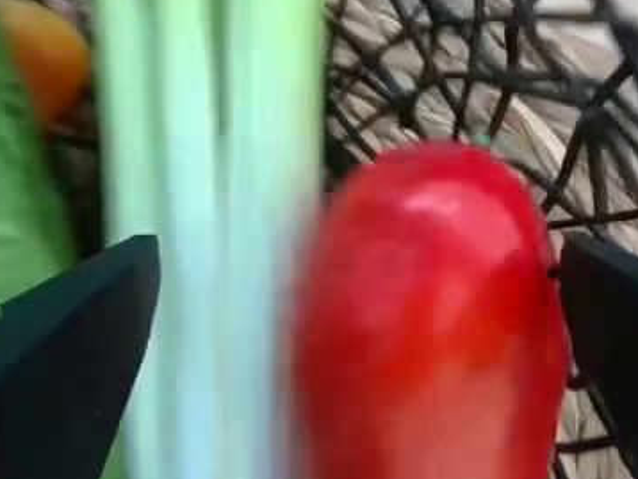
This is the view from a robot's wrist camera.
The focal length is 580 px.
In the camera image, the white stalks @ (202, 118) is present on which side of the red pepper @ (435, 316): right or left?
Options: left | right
left

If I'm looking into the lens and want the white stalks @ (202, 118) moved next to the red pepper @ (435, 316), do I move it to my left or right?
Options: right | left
left

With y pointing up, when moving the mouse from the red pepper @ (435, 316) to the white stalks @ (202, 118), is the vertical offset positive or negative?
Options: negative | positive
positive

